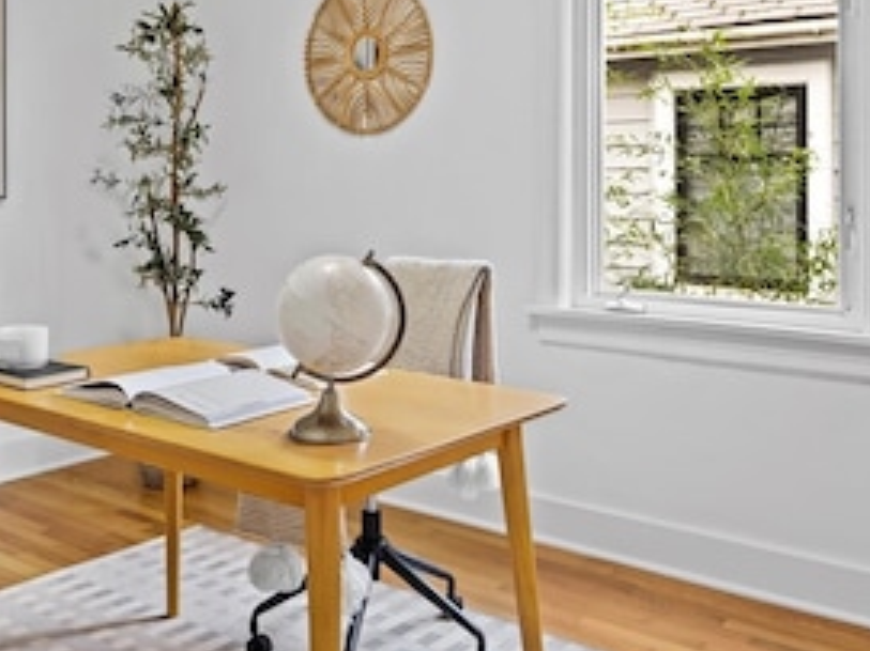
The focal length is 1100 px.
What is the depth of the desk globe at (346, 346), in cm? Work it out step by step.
Edge pixels: (341, 255), (341, 445)
Real span ≈ 31.4 cm
Apparent span = 445 - 255 = 190 px
Depth = focal length × real span / apparent span = 1100 × 31.4 / 190 = 181.8 cm
